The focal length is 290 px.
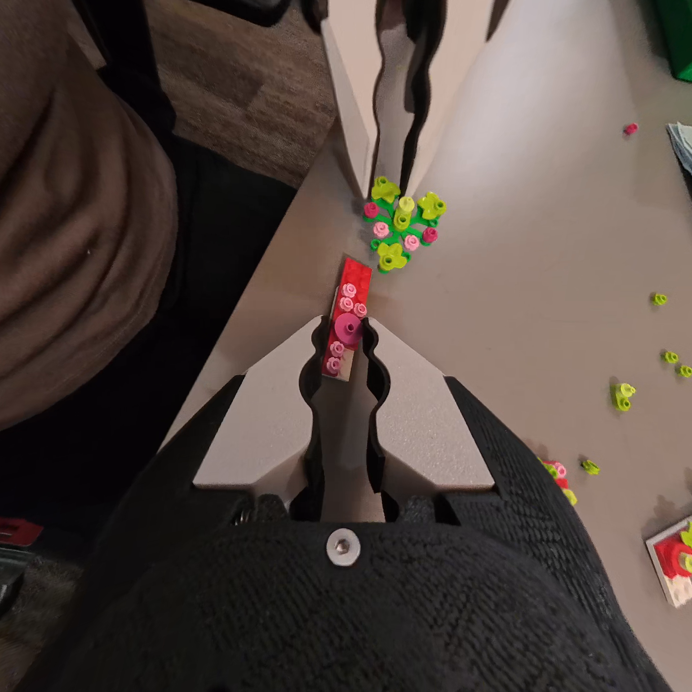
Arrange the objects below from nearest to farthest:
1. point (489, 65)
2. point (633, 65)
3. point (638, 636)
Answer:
1. point (638, 636)
2. point (489, 65)
3. point (633, 65)

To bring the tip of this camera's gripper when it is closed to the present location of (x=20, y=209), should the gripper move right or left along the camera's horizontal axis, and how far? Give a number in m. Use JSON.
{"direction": "left", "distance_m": 0.153}

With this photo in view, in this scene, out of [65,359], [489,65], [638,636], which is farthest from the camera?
[489,65]

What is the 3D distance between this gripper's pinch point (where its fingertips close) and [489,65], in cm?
23.4

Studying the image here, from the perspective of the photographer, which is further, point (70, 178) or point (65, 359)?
point (65, 359)

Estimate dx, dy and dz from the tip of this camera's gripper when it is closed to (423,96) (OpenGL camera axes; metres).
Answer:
(0.034, 0.096, 0.026)

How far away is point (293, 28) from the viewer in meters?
1.161

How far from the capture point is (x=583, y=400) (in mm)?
173

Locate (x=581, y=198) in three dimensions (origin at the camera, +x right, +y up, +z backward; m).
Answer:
(0.168, 0.105, -0.206)

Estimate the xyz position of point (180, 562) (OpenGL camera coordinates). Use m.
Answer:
(-0.027, -0.036, -0.048)

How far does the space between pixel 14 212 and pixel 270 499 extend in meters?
0.183

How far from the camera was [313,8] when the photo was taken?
11.9 centimetres

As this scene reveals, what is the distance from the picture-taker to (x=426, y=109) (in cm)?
12.5

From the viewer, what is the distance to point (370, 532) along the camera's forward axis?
0.052 m

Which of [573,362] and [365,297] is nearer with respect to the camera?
[365,297]

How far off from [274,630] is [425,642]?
0.070ft

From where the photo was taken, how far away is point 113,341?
0.698 ft

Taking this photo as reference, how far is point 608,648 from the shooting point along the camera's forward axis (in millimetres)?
42

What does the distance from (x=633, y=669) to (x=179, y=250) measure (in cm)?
31.6

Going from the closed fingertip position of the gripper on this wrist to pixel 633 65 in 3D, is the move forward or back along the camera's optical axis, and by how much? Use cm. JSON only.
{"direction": "forward", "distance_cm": 9.5}

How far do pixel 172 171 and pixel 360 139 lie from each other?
0.213 m

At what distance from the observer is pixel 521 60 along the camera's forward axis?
0.736 feet

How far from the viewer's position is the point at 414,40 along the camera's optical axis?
0.143 m

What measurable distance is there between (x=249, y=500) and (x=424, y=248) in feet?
0.528

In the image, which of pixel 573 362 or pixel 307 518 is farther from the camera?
pixel 573 362

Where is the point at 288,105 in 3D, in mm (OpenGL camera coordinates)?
(-217, 902, -1089)

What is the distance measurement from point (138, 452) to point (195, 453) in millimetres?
221
